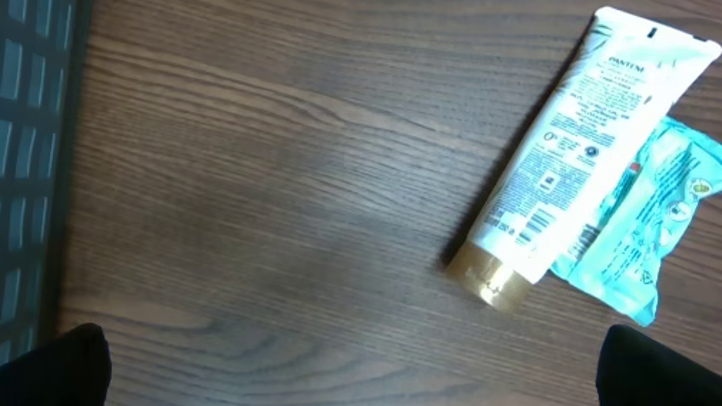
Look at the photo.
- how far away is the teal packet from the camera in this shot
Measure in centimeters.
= 29
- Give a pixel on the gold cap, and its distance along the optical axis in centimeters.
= <490, 276>, 28 centimeters
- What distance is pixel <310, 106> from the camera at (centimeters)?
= 31
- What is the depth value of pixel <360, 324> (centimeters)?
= 32
